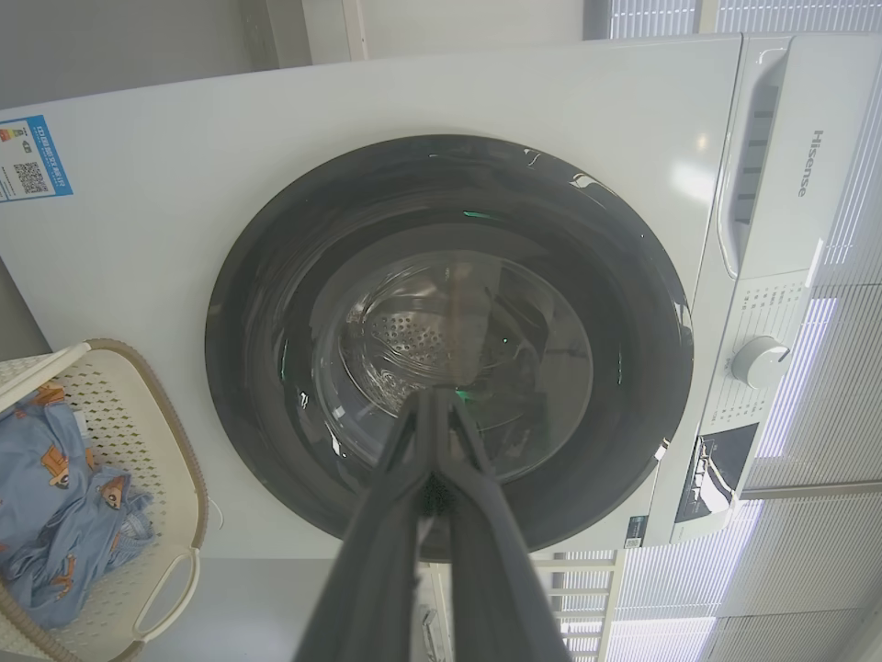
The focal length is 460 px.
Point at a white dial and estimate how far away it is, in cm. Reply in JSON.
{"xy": [759, 360], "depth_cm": 43.3}
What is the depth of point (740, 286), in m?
0.413
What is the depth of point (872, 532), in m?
1.522
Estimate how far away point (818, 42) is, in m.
0.324
